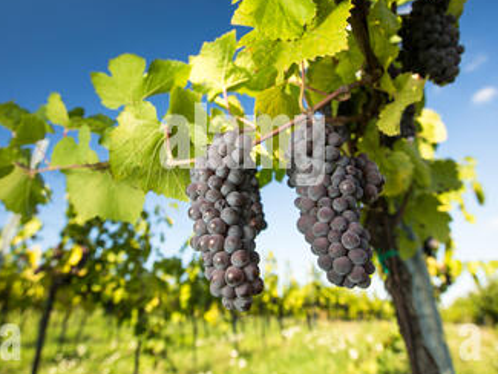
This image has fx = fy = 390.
Q: For my lab report, what is the width of the vine branch at 62,167?
A: Just about 5 mm.
Q: whats closer to the camera the grape bunch at 227,218 or the green leaf at 144,154
A: The grape bunch is the nearer one.
Q: dist the vine branch at 62,167 to the green leaf at 144,154?
A: They're about 150 mm apart.
